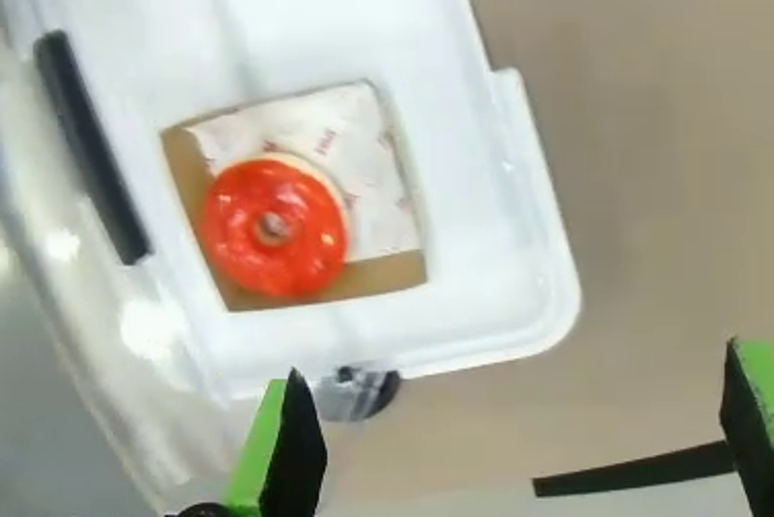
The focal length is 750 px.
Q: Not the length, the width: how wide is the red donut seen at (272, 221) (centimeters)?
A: 8.6
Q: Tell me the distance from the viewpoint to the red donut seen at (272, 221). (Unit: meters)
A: 0.422
